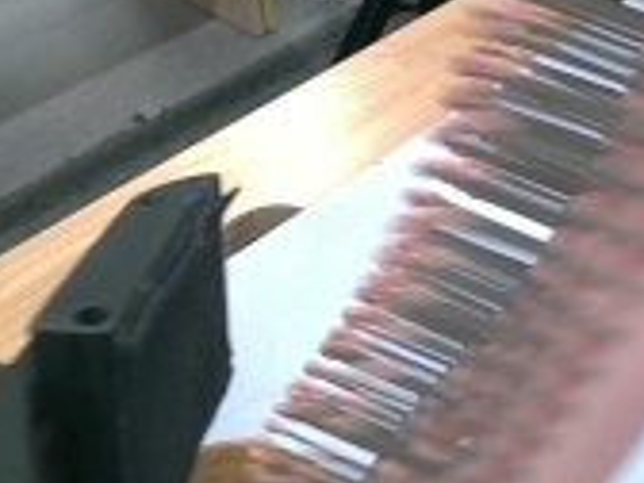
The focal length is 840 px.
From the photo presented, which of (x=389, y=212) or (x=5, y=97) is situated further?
(x=5, y=97)

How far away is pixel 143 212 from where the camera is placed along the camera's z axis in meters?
0.093

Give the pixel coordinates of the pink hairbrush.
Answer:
(626, 170)

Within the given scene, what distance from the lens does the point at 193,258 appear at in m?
0.089

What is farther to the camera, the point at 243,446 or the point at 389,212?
the point at 389,212

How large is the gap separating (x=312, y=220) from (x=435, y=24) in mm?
188

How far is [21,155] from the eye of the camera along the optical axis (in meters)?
1.453

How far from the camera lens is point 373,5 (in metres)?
1.289

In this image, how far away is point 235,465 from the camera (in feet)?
0.587

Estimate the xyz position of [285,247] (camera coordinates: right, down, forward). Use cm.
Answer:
(-1.4, 0.2, 33.5)

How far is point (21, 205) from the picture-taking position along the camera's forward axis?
4.467ft

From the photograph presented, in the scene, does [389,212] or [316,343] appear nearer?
[316,343]

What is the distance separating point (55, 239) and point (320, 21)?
52.84 inches

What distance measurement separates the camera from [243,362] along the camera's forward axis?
296 millimetres

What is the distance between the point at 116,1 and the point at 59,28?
140 millimetres

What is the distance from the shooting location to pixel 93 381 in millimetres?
72

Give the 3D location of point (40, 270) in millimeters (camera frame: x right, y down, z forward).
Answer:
(-121, 12, 368)

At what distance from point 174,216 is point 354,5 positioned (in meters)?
1.636
